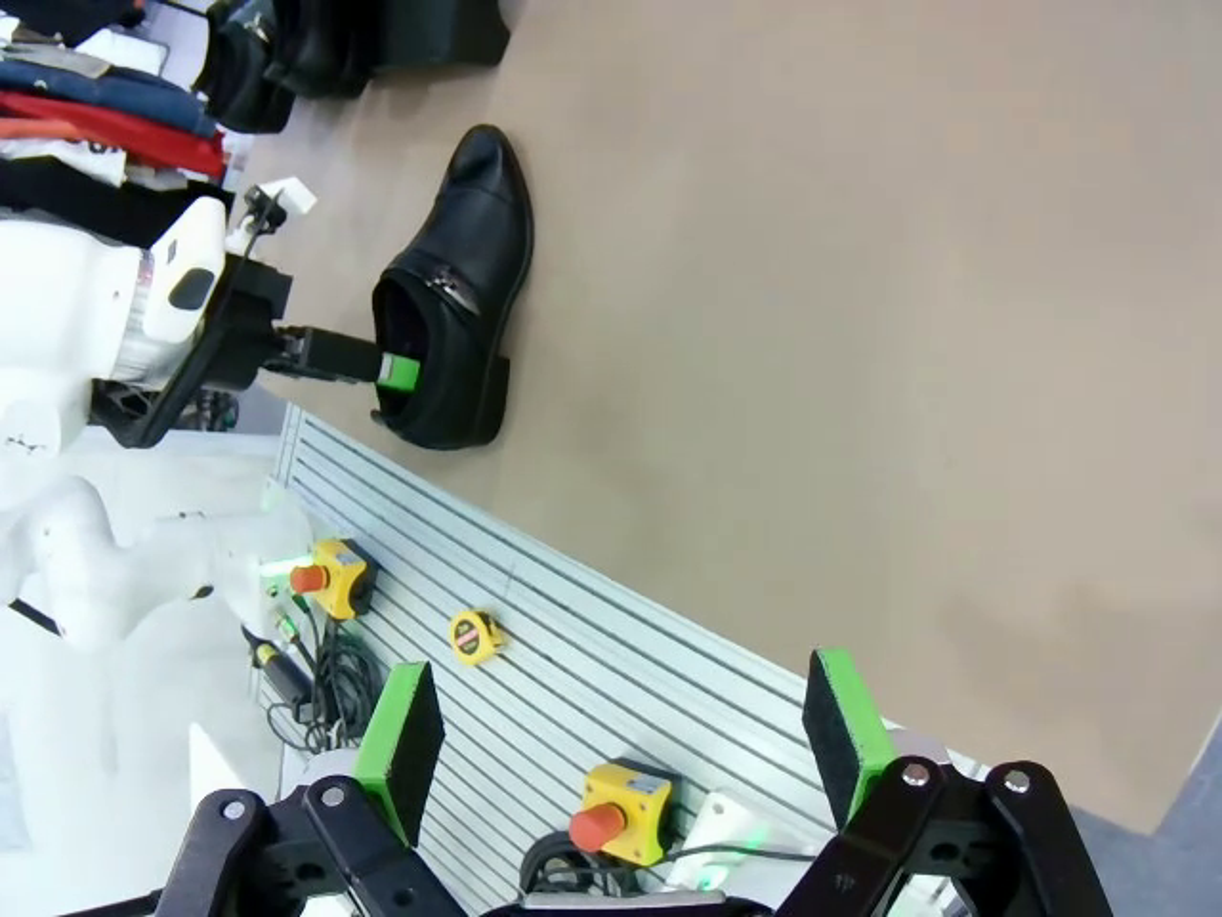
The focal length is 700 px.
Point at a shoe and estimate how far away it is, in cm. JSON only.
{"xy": [443, 297], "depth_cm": 48.4}
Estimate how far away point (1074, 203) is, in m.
0.31
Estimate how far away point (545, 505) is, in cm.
52.2
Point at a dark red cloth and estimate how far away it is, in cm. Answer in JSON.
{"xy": [155, 144], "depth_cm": 135.5}
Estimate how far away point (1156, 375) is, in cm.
28.6
